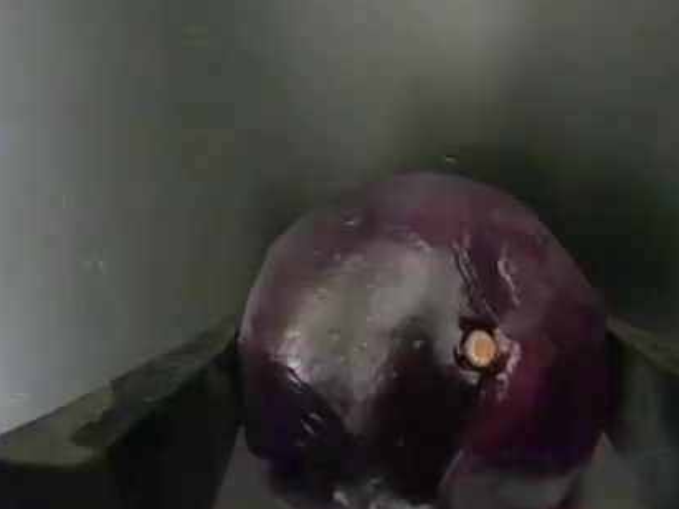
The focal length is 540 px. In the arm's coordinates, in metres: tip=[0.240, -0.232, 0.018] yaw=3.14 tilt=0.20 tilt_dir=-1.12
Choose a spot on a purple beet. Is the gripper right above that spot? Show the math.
Purple beet: at (423, 339)
Going straight down, the gripper lands at: (420, 339)
Error right in the image ≈ 0.000 m
Error up in the image ≈ 0.010 m
Image right, in the arm's axes = (cos(yaw), sin(yaw)) = (cos(3.14), sin(3.14)) = (-1.000, 0.002)
Image up, in the arm's axes = (-sin(yaw), cos(yaw)) = (-0.002, -1.000)
Move = error right × image right + error up × image up = 0.000 × (-1.000, 0.002) + 0.010 × (-0.002, -1.000) = (0.000, -0.010) m
Goal = tip + move = (0.240, -0.232) + (0.000, -0.010) = (0.240, -0.242) m
Length of the move = √(0.000² + (-0.010)²) = 0.010 m
Lined up (within 0.02 m)? 0.010 < 0.02, so yes
